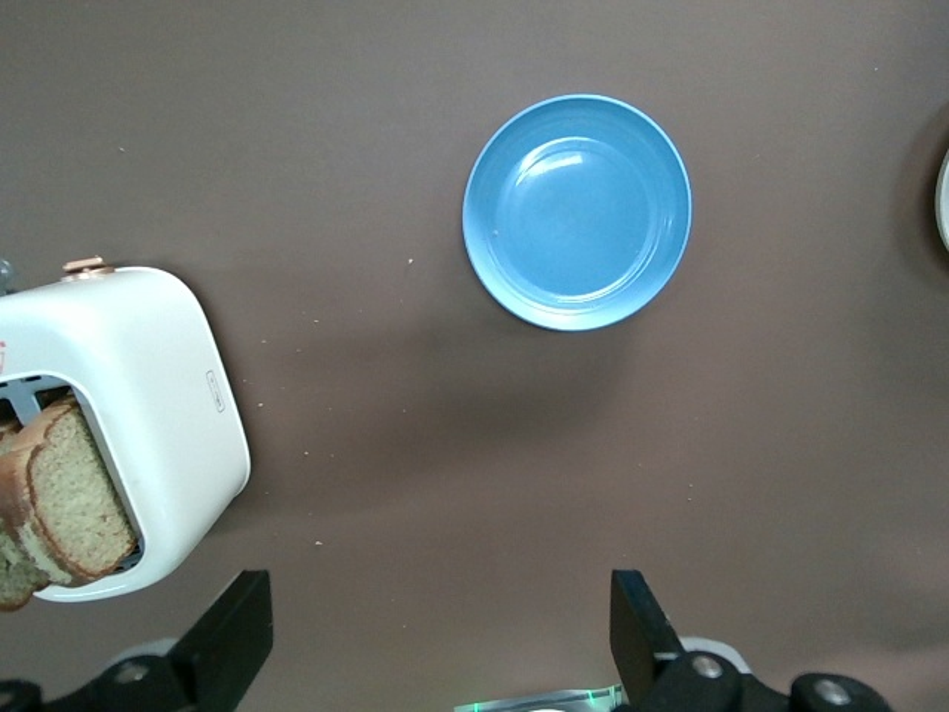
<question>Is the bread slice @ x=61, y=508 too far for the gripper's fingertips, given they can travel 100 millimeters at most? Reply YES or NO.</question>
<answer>YES</answer>
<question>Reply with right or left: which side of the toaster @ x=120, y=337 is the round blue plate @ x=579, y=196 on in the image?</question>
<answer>right</answer>
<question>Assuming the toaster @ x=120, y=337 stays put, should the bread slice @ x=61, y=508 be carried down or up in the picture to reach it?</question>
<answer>up</answer>
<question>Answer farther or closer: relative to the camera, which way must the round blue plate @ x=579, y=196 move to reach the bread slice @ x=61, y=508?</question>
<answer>closer</answer>
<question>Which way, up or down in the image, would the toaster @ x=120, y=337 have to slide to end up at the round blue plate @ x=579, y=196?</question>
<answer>up</answer>
